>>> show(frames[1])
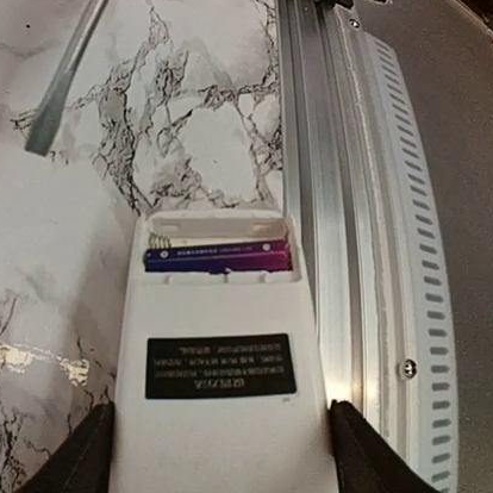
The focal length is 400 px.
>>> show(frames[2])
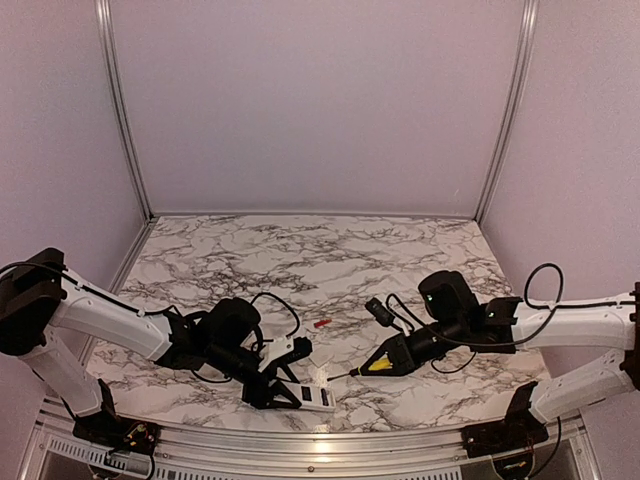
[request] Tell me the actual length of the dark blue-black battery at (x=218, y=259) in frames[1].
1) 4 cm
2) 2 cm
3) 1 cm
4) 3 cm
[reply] 1
